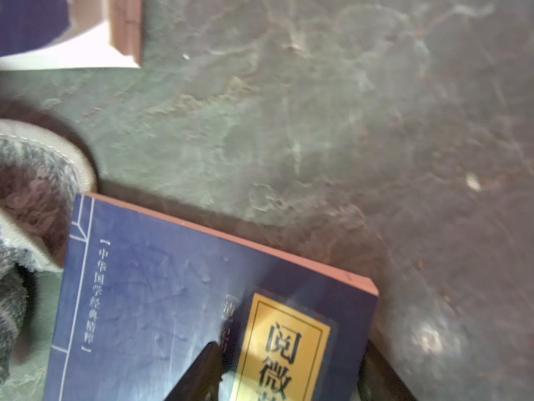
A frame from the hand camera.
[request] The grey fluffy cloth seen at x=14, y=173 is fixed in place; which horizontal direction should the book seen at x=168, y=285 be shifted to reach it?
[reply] Left
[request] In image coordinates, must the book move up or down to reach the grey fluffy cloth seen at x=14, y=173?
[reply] Up
